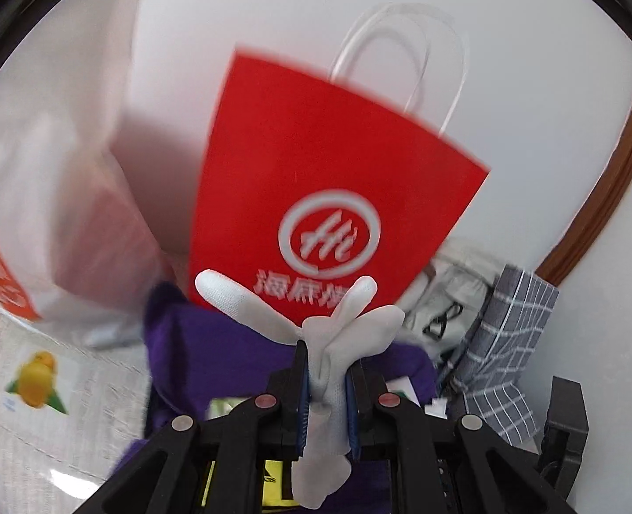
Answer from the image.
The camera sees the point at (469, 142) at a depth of 12.1in.
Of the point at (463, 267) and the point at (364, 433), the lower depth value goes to the point at (364, 433).
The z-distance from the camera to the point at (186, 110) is 9.4in.
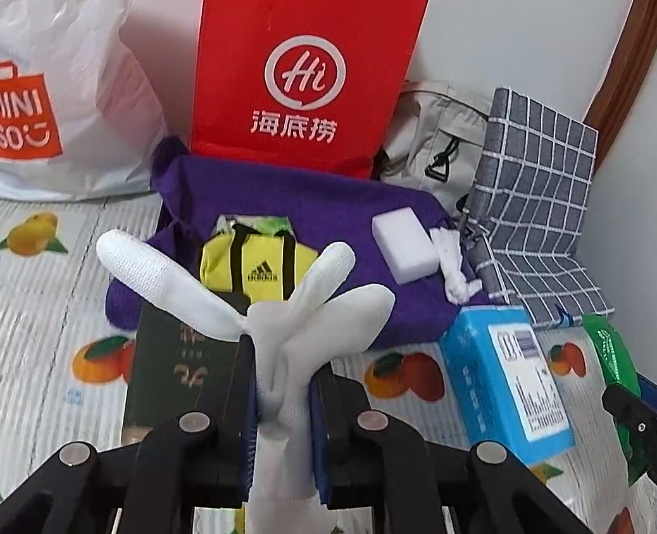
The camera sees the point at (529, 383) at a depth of 12.1in.
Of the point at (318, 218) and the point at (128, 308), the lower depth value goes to the point at (128, 308).
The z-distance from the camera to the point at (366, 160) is 18.5in.
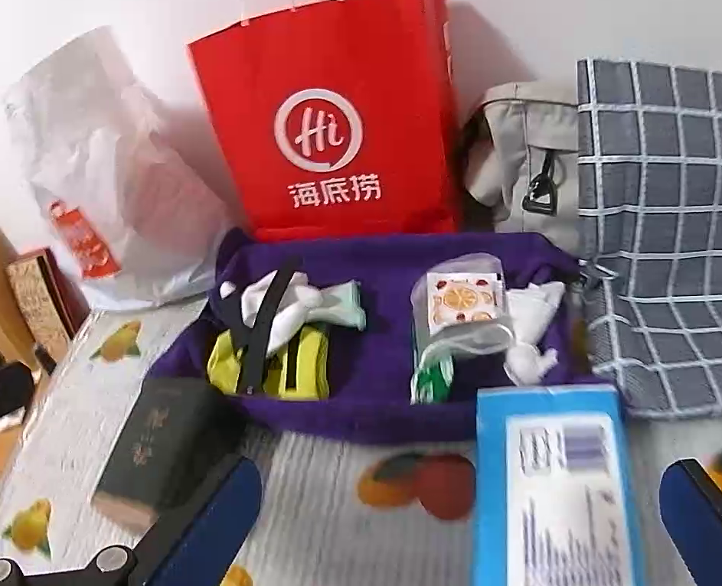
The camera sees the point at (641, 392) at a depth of 11.0in.
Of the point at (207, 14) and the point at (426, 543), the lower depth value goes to the point at (426, 543).
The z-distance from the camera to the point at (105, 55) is 14.4in.
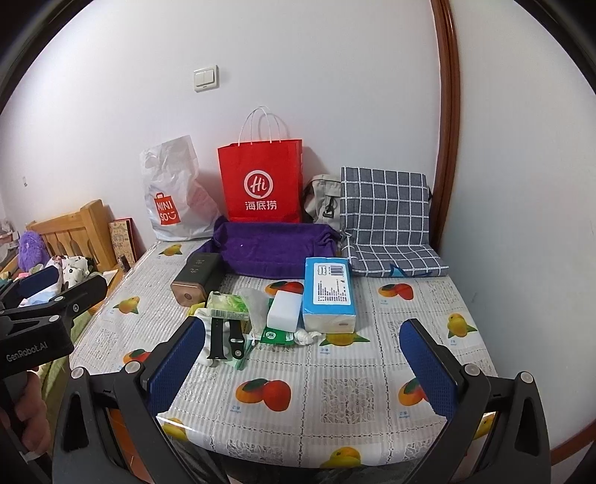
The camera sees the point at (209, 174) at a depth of 28.9in.
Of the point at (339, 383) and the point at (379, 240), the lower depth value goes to the point at (339, 383).
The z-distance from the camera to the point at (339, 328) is 15.1in.
